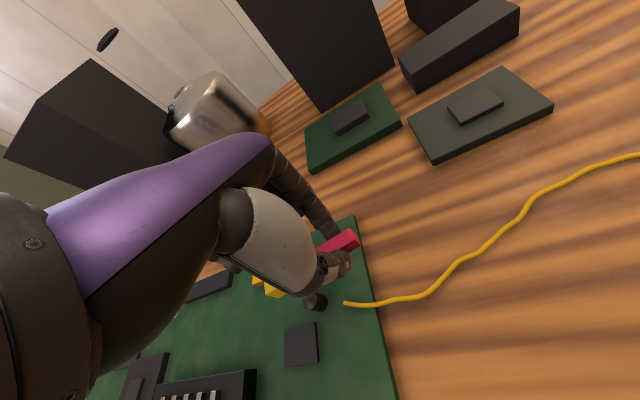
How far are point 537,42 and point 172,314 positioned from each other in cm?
58.8

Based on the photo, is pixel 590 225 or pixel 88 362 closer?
pixel 88 362

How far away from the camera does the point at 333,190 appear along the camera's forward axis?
473 mm

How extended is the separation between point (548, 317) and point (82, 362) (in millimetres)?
341

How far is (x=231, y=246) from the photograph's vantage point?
0.403 ft

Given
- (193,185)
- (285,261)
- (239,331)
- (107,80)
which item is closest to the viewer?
(193,185)

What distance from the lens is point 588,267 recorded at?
0.737 feet

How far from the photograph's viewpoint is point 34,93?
166.0 cm

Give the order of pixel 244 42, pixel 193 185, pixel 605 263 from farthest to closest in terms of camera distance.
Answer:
1. pixel 244 42
2. pixel 605 263
3. pixel 193 185

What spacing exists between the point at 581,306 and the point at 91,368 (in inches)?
13.98

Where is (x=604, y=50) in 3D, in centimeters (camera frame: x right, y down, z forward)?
(39.0, -20.5, 31.0)

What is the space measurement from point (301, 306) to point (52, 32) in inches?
89.52

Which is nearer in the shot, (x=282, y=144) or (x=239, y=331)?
(x=239, y=331)

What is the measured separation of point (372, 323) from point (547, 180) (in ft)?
0.92

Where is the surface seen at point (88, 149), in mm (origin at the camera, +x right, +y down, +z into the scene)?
(-648, -141, 633)

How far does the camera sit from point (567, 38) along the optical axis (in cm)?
34.7

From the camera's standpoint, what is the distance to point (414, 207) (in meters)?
0.36

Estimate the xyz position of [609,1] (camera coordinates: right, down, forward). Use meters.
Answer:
(0.432, -0.296, 0.338)

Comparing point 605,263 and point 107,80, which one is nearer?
point 605,263

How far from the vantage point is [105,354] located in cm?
7.7

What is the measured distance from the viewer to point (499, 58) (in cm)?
39.8

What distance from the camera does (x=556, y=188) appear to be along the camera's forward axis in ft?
0.87

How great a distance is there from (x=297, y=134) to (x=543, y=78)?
51.6cm
